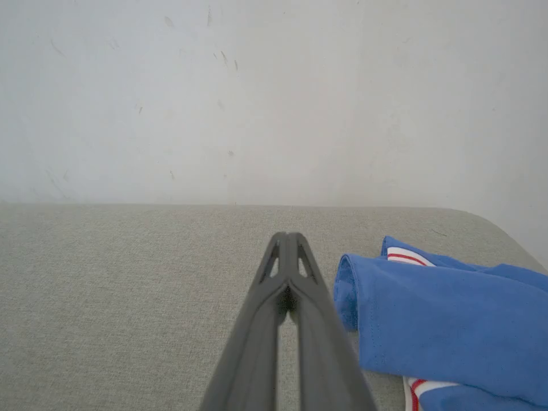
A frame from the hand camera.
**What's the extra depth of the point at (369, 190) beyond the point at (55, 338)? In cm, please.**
32.6cm

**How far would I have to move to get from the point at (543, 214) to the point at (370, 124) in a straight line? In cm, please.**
44.2cm

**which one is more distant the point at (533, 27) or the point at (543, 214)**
the point at (543, 214)

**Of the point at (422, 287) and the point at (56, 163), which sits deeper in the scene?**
the point at (56, 163)

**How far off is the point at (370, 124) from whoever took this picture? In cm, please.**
49.3cm

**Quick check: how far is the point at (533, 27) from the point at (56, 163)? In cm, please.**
89.2cm

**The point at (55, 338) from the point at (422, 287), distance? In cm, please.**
31.0cm

